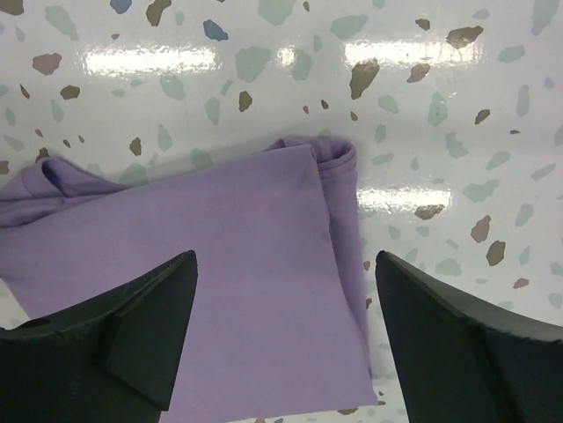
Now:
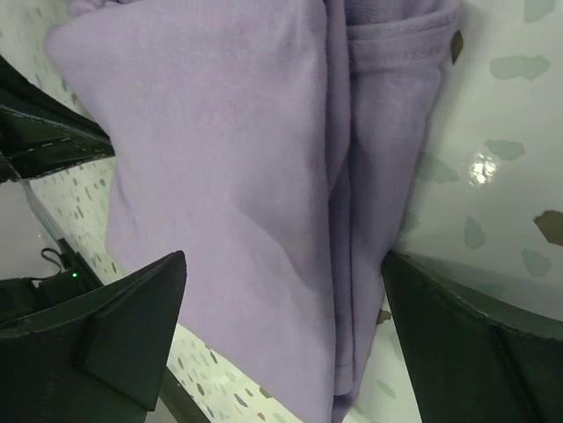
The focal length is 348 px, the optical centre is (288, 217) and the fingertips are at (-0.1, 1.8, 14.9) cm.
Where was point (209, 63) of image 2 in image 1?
[224, 210]
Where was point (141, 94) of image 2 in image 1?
[143, 253]
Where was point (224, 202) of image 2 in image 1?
[245, 294]
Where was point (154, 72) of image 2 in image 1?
[161, 232]
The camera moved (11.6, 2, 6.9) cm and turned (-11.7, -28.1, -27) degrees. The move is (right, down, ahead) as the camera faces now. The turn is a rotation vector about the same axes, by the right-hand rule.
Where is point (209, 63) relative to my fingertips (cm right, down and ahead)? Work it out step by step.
Match in image 1: (224, 210)
Lens distortion: small
With the camera's turn undone = (224, 210) rotated by (11.7, 28.1, 27) degrees = (423, 149)
Parallax in x = 423 - 209 = 214 px
Pixels from centre = 423 - 288 = 135 px
Depth = (focal length * move right - pixels from centre * move ahead) / parallax = (348 * 11.6 - 135 * 6.9) / 214 = (4036.8 - 931.5) / 214 = 3105.3 / 214 = 14.5 cm
Right of the camera = (x - centre x) * depth / focal length = (209 - 288) * 14.5 / 348 = -3.3 cm
Down from the camera = (y - centre y) * depth / focal length = (63 - 217) * 14.5 / 348 = -6.4 cm
From the fingertips = (right, down, depth) - fingertips = (-3.3, -6.4, 14.5) - (-0.1, 1.8, 14.9) = (-3.2, -8.2, -0.4) cm
Would closing now pinch that exact spot? no
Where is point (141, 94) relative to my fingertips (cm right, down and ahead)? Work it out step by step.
Match in image 1: (143, 253)
Lens distortion: small
With the camera's turn undone = (143, 253) rotated by (11.7, 28.1, 27) degrees = (331, 156)
Parallax in x = 331 - 141 = 190 px
Pixels from centre = 331 - 288 = 43 px
Depth = (focal length * move right - pixels from centre * move ahead) / parallax = (348 * 11.6 - 43 * 6.9) / 190 = (4036.8 - 296.7) / 190 = 3740.1 / 190 = 19.7 cm
Right of the camera: about -8.5 cm
Down from the camera: about -7.0 cm
From the fingertips = (right, down, depth) - fingertips = (-8.5, -7.0, 19.7) - (-0.1, 1.8, 14.9) = (-8.4, -8.8, 4.8) cm
Would closing now pinch that exact spot? no
